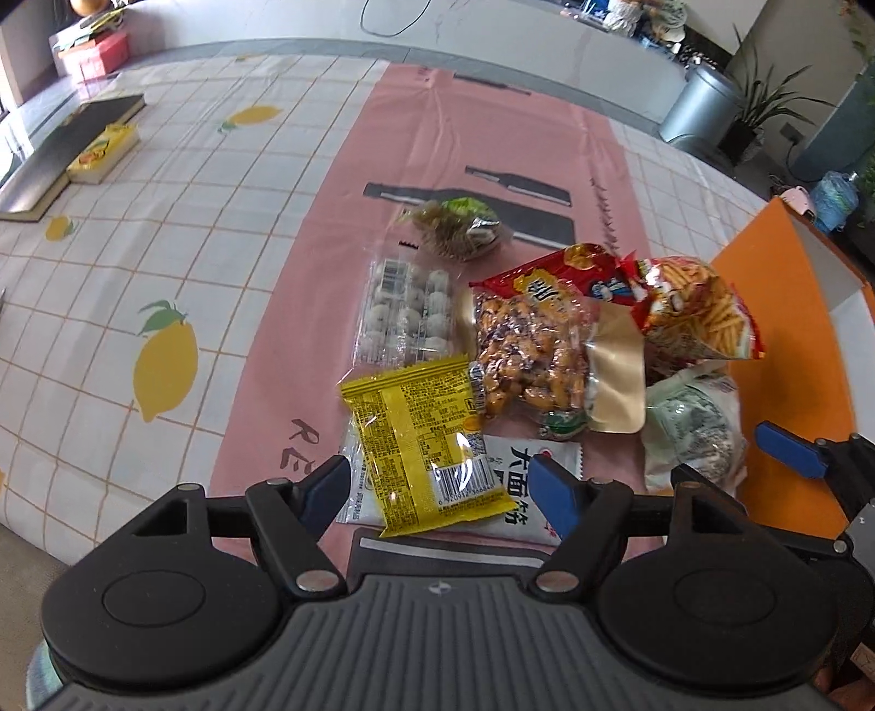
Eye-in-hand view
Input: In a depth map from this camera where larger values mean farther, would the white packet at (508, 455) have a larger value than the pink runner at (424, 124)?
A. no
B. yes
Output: A.
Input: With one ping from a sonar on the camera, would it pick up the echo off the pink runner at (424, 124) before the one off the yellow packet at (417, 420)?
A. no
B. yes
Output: A.
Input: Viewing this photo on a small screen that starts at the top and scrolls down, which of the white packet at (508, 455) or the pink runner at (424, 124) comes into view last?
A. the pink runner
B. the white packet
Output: B.
